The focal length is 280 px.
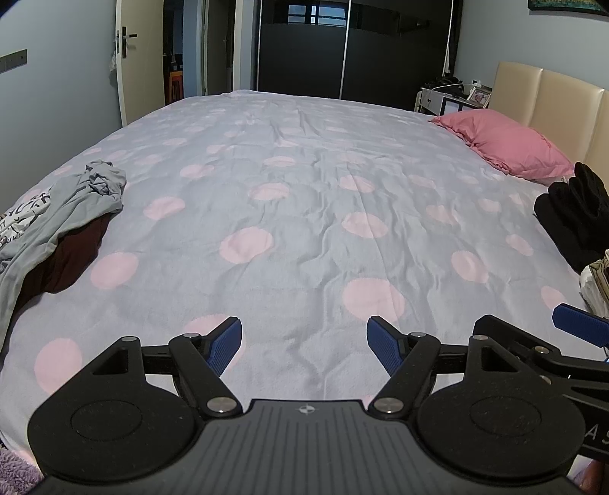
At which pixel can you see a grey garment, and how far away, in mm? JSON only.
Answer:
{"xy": [76, 206], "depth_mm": 354}

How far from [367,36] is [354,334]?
259.5cm

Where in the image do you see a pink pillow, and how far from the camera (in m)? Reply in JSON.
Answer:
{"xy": [506, 145], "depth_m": 0.850}

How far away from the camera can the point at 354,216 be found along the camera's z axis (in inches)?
17.98

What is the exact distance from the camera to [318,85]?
221.8cm

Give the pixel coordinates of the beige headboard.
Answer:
(552, 99)

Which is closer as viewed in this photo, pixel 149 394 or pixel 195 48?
pixel 149 394

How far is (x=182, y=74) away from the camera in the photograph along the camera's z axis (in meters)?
3.058

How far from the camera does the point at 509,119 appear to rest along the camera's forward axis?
975mm

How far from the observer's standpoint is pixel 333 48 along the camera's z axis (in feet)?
6.558

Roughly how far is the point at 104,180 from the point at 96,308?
0.898ft

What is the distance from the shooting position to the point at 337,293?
1.062 ft

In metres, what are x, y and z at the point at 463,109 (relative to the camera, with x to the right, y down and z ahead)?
(1.091, -1.000, 1.555)

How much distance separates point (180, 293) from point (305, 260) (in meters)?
0.159

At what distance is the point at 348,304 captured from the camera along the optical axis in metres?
0.311

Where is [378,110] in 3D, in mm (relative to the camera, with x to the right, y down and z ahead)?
(382, -754, 1324)

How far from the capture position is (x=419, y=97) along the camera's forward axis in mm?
2017

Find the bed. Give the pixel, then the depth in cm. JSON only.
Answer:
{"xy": [305, 213], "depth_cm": 45.0}

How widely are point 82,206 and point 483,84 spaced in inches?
97.50

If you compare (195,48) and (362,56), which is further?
(195,48)
